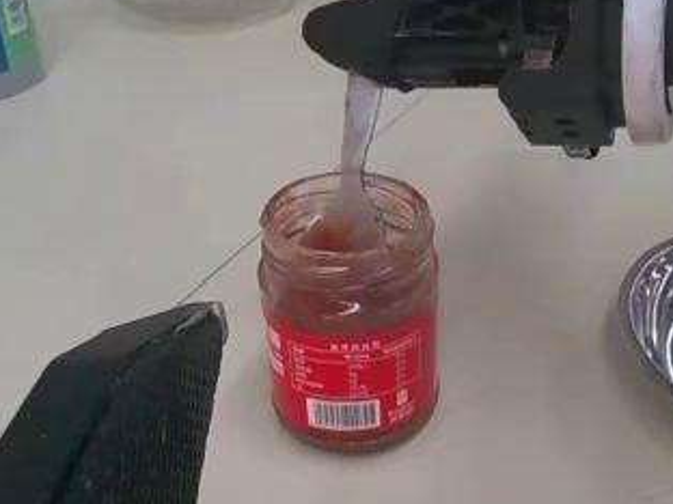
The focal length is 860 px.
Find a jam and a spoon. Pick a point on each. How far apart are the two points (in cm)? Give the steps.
Jam: pixel (348, 313), depth ~ 24.6 cm
Spoon: pixel (356, 173), depth ~ 26.8 cm
Gap across the image ~ 4.2 cm
Depth gap = 26.8 - 24.6 = 2.2 cm
Distance = sqrt(gap across the image**2 + depth gap**2) = sqrt(4.2**2 + 2.2**2) = 4.7 cm
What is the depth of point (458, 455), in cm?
28.1
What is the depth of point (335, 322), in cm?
24.7
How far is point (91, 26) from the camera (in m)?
0.626
